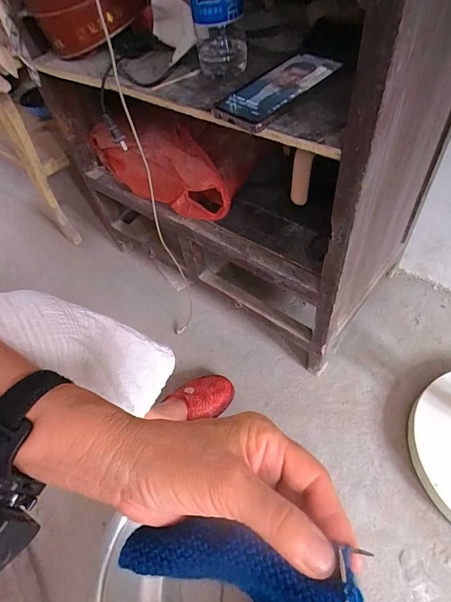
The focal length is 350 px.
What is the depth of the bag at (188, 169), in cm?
64.5
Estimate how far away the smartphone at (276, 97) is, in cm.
40.8
